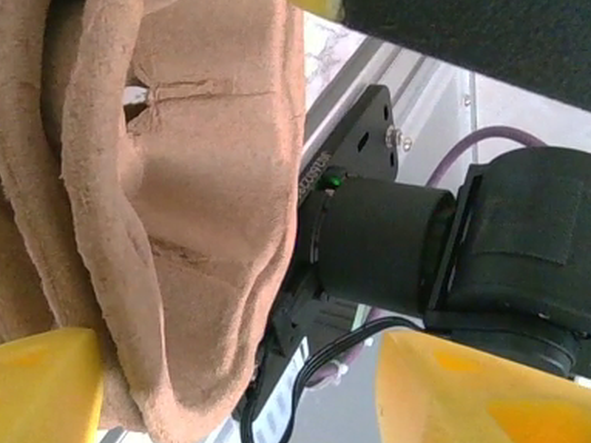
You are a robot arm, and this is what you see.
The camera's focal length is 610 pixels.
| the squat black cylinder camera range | 0.269 m |
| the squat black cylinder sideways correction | right 0.062 m |
